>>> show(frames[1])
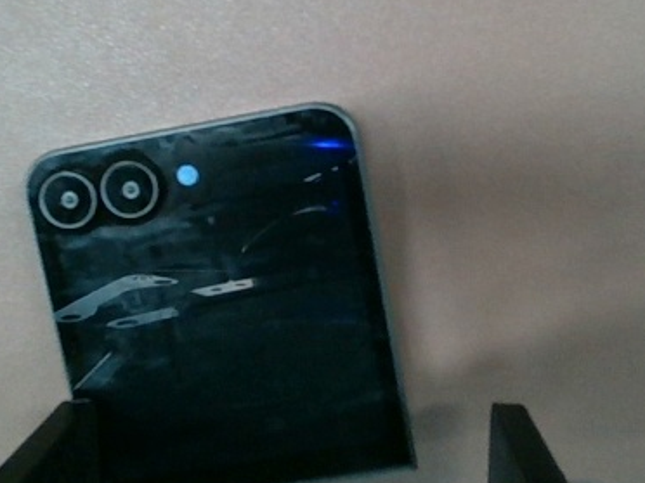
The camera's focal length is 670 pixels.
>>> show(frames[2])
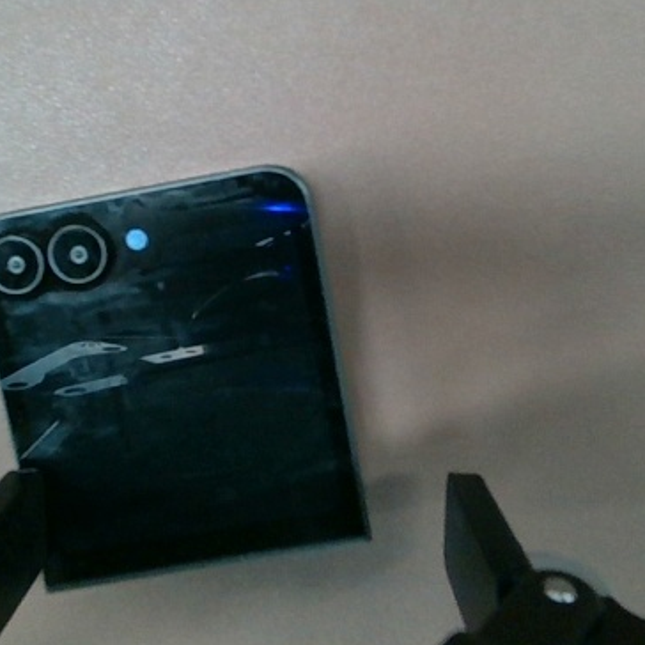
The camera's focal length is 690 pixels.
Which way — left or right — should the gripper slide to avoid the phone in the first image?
right

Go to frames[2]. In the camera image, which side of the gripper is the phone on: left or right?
left

